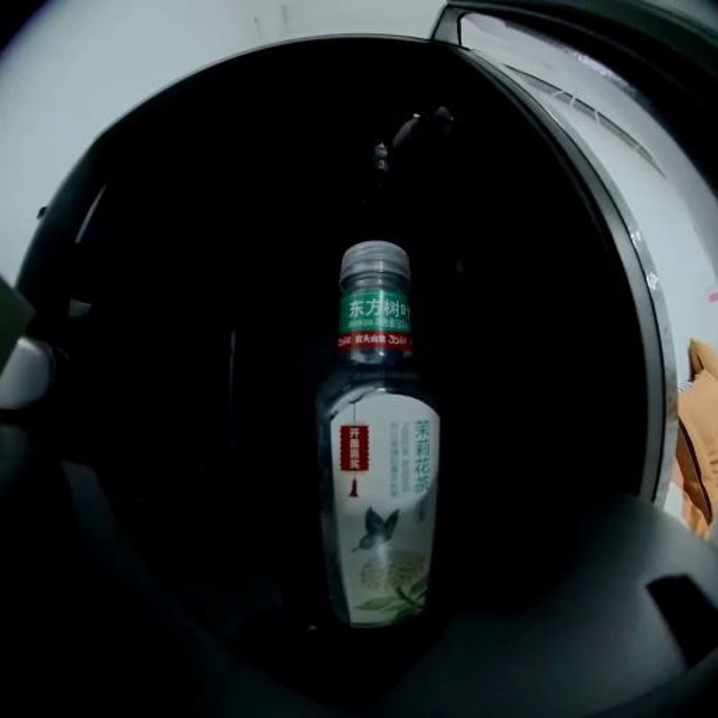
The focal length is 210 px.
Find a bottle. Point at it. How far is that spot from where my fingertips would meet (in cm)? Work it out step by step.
Where the fingertips would meet: at (370, 451), depth ≈ 10.7 cm
Bottle: at (376, 415), depth ≈ 8.4 cm
Forward = object depth - fingertip depth = 8.4 - 10.7 = -2.3 cm
Right of the fingertips ≈ 0.4 cm
Down from the fingertips ≈ -2.7 cm
Straight-line distance = √(forward² + right² + down²) = √((-2.3)² + 0.4² + (-2.7)²) = 3.6 cm
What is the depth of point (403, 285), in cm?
10.2
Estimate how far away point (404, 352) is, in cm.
9.5
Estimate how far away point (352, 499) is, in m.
0.075
